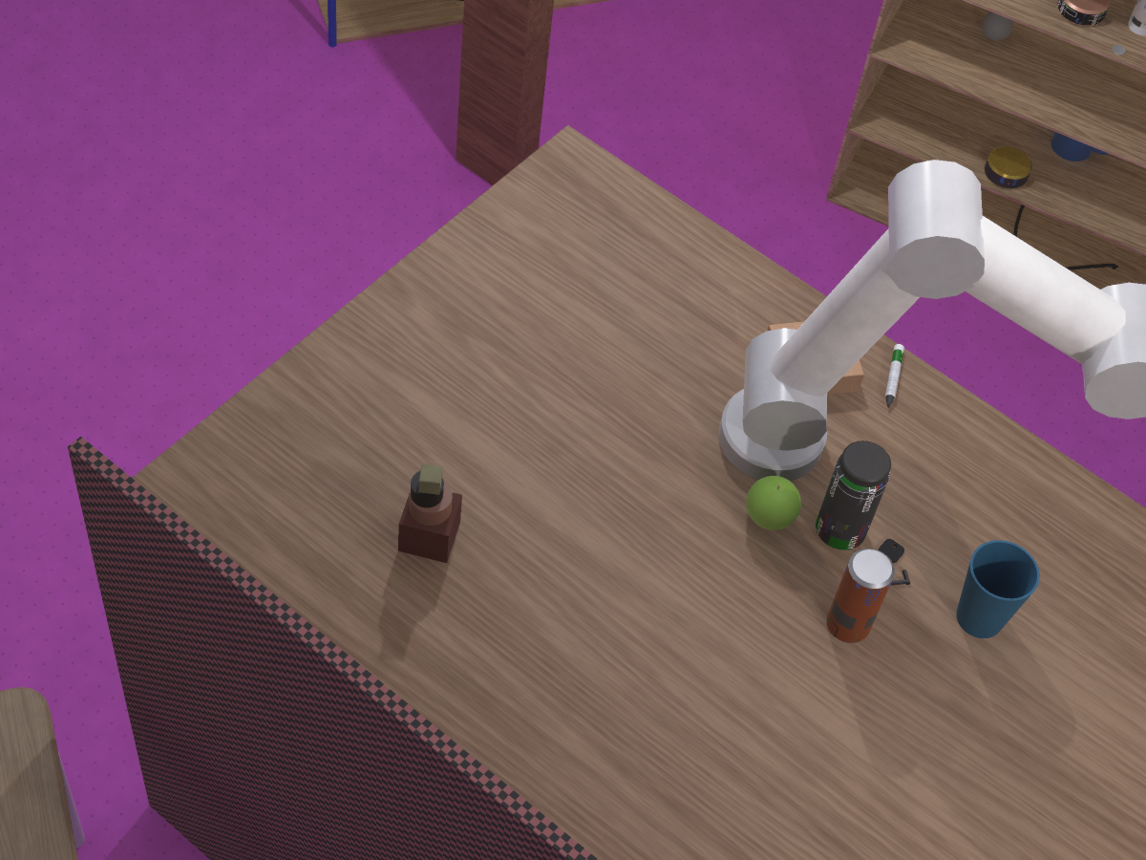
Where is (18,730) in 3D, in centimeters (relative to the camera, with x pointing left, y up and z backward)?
(73.1, -39.6, -247.8)

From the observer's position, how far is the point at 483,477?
2306 mm

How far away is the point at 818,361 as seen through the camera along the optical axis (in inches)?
85.95

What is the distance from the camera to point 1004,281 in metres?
2.009

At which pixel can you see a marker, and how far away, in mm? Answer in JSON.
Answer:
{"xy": [894, 374], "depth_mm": 2440}

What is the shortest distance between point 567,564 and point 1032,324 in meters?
0.612

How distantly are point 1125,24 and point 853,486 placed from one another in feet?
4.875

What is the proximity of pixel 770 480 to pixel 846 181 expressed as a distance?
1680 millimetres

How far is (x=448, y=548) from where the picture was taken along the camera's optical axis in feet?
7.240

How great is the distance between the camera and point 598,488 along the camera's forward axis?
231.1 centimetres

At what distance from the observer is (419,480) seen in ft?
7.000

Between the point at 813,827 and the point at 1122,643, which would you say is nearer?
the point at 813,827

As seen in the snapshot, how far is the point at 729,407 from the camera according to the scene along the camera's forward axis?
2.358 meters

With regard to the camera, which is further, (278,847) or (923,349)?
(923,349)

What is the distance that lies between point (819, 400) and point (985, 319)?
1505mm

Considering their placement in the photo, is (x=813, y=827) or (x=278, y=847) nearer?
(x=813, y=827)

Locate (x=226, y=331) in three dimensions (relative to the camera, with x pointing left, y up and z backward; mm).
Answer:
(639, 182, -3467)

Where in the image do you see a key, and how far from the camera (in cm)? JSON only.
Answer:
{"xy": [892, 549], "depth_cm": 229.3}

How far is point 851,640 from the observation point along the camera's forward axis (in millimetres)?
2206
